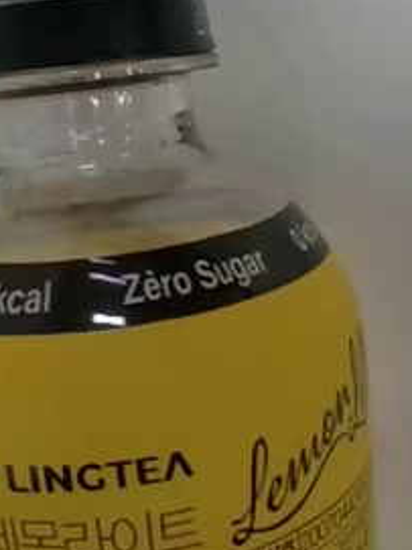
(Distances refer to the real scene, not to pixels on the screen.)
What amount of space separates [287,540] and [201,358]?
2.3 cm

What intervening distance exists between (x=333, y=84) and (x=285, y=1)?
13 millimetres

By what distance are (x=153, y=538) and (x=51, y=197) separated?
3.7 centimetres

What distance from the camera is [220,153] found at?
0.127 meters

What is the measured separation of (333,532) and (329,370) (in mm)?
19

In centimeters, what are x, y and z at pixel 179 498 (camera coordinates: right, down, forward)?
(-0.3, 2.2, 7.6)

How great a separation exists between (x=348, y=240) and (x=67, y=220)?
0.055 meters

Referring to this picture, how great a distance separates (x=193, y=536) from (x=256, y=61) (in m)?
0.073

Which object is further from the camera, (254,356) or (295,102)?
(295,102)

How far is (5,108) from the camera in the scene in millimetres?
86

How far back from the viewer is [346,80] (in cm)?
11.9

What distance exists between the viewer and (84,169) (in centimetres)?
8.8

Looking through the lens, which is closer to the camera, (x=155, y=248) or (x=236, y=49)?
(x=155, y=248)

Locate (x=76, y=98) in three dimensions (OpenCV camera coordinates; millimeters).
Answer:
(-13, -18, 85)

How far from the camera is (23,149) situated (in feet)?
0.288

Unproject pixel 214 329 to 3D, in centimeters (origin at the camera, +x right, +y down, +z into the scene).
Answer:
(0.1, 0.5, 7.7)

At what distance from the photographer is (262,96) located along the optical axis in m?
0.123

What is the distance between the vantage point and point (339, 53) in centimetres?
11.9

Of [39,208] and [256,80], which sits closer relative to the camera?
[39,208]

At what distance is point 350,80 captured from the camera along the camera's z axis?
119 millimetres

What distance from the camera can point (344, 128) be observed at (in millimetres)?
121
